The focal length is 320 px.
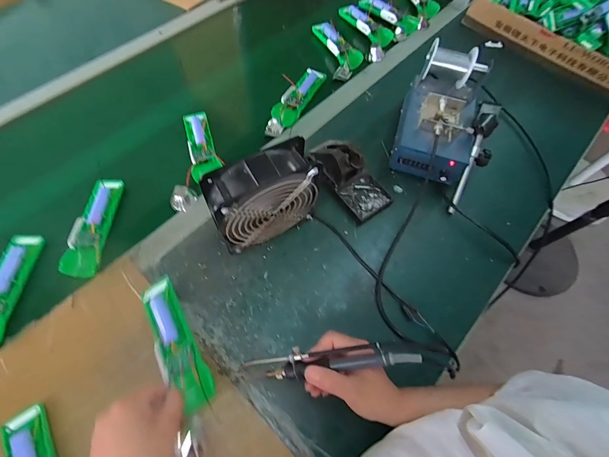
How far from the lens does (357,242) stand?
1.623 ft

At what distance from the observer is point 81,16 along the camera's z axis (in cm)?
76.2

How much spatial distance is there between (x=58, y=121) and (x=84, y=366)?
0.60 metres

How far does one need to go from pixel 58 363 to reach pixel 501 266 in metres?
0.62

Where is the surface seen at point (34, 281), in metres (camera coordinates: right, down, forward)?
(-0.606, 0.118, 0.696)

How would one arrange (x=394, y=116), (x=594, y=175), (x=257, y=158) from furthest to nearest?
(x=594, y=175), (x=394, y=116), (x=257, y=158)

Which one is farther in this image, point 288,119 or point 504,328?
point 504,328

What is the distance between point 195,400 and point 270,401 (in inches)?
3.56

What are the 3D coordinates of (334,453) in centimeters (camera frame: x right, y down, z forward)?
(3.1, 24.7, 36.9)

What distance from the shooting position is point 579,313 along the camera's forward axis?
922 millimetres

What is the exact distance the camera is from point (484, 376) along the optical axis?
3.053 feet

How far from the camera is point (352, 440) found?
1.223 feet

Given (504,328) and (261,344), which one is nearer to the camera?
(261,344)

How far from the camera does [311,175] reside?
393 millimetres

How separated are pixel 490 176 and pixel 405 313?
332mm

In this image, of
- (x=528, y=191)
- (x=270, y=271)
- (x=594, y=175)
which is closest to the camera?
(x=270, y=271)

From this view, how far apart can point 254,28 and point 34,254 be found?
0.71m

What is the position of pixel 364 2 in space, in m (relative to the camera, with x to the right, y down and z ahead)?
(0.131, -0.505, 0.695)

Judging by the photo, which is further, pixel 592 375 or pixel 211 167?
pixel 592 375

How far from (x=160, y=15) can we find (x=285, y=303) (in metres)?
0.81

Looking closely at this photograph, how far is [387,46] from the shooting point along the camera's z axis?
2.184 ft

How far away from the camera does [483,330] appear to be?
3.194 ft

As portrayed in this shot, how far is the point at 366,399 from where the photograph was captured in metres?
0.34
